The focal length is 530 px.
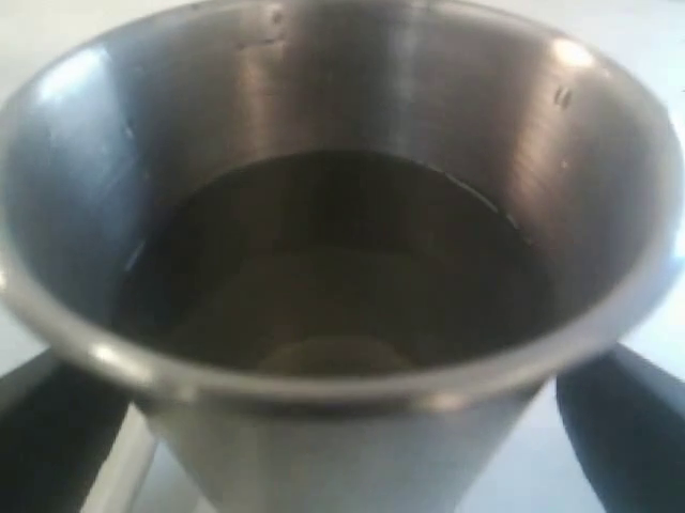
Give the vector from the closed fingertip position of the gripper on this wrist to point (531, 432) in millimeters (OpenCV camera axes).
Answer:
(59, 30, 50)

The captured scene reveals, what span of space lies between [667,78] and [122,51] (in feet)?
1.204

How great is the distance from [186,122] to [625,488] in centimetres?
10.4

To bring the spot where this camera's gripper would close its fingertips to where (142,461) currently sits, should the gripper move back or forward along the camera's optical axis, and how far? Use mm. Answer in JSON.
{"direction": "forward", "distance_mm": 41}

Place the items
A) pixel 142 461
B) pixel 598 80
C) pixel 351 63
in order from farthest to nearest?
pixel 142 461
pixel 351 63
pixel 598 80

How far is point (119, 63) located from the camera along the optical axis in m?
0.092

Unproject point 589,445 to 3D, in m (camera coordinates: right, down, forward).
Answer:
(0.047, 0.040, 0.100)

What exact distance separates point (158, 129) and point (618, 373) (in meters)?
0.096

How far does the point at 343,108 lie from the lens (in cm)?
12.1

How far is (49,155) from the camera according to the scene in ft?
0.256

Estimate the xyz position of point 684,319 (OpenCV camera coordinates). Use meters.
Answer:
(0.131, 0.033, 0.204)

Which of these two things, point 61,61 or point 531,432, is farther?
point 531,432

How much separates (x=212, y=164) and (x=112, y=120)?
1.09 inches

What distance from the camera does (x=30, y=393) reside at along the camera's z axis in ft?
0.271

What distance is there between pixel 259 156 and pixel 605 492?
0.318ft

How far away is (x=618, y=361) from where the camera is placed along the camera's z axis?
0.320 feet

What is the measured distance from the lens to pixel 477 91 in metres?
0.105

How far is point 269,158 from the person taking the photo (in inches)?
4.92

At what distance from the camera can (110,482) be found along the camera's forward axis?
0.511 ft

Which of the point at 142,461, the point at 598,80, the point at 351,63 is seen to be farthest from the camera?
the point at 142,461

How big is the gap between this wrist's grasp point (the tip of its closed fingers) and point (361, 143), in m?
0.056

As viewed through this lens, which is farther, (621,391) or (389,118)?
(389,118)

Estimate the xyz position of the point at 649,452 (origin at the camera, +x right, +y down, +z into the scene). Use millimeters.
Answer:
(48, 34, 82)

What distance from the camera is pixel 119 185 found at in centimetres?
9.7

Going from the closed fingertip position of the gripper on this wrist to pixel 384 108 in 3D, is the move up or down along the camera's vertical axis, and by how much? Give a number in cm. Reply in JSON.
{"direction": "up", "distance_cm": 6.2}

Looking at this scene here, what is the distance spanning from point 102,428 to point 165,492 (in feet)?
0.232
